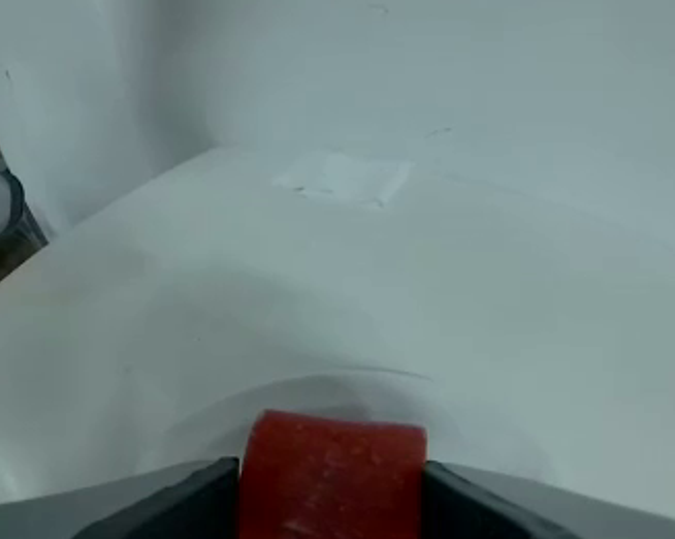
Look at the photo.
**I'd like the distance from the camera to point (269, 195). [millimeters] Digits only.**
328

**From this vantage point, how far off is point (339, 341) in millimeters? Digits only.**
182

**I need to know which of point (79, 230) and point (201, 290) is farther from the camera.**
point (79, 230)

**Of point (576, 269) and point (263, 180), which sits deeper in the scene?**
point (263, 180)

**What distance is point (364, 25) from the camera at in millimeters? Digits only.**
288

